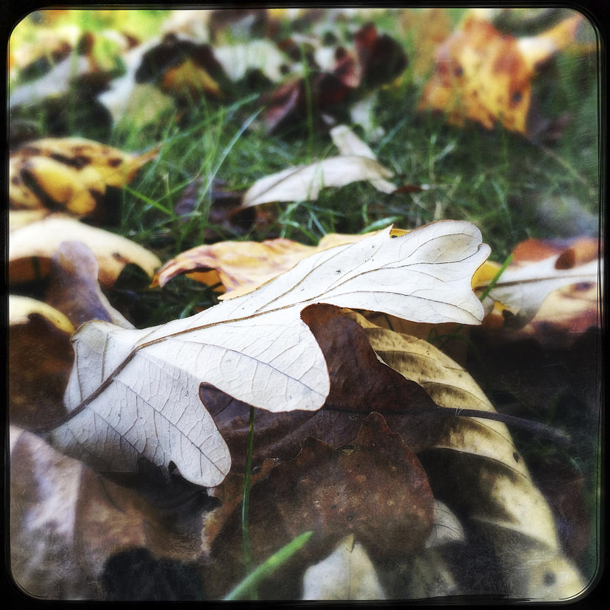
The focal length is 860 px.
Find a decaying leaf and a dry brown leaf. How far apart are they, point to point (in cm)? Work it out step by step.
Decaying leaf: pixel (252, 350), depth: about 20.8 cm
Dry brown leaf: pixel (484, 471), depth: about 22.2 cm
Offset in the image plane: about 6.7 cm
Depth offset = 22.2 - 20.8 = 1.4 cm
Distance = sqrt(offset in the image plane^2 + depth offset^2) = sqrt(6.7^2 + 1.4^2) = 6.8 cm
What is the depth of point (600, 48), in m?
0.249
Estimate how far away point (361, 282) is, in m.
0.214
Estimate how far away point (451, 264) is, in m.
0.213
